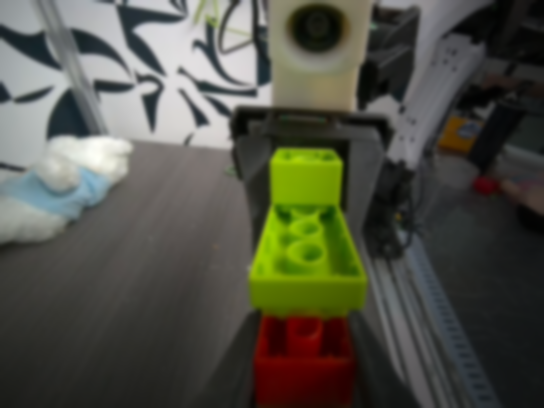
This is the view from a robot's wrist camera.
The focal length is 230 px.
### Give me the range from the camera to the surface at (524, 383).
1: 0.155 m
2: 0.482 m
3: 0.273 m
3

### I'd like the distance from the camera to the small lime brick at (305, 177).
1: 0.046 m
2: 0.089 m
2

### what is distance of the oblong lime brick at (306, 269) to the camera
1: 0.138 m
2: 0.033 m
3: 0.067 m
3

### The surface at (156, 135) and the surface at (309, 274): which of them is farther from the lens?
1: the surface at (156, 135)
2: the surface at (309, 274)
1

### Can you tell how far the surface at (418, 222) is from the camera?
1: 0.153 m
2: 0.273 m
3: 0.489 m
3

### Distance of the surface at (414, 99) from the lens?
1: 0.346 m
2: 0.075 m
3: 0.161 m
1

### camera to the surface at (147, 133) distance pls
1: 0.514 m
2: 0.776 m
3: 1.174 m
2

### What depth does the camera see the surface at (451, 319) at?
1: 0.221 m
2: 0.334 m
2

